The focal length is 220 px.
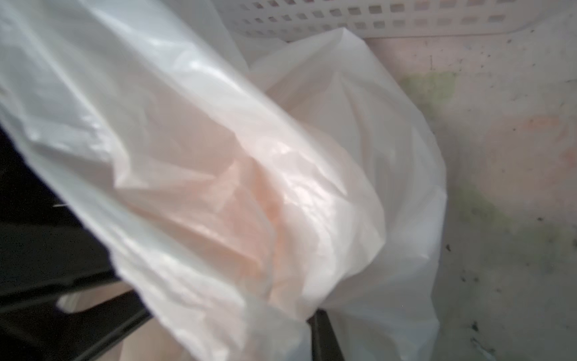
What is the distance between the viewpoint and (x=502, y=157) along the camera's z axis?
4.13 inches

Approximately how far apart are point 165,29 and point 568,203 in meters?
0.16

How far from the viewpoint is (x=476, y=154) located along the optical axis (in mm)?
110

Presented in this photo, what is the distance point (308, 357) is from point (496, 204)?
10.9 centimetres

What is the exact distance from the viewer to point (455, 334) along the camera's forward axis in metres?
0.10

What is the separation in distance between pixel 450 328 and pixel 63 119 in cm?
15.6

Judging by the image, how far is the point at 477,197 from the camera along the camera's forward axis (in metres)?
0.11

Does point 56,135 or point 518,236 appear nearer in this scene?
point 56,135

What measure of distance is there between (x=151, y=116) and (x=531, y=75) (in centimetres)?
16.5

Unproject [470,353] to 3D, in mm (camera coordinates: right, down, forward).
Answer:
(85, 75, 97)

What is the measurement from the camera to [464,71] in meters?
0.12

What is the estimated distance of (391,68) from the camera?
13.6cm

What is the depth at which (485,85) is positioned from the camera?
0.372 feet

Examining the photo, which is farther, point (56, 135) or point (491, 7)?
point (491, 7)

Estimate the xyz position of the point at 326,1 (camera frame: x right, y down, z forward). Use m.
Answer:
(0.020, -0.086, 0.116)

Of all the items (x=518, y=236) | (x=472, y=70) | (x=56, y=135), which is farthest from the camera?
(x=472, y=70)

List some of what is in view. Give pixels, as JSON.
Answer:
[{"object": "bag", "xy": [221, 167]}]

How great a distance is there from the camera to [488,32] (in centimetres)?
11.1
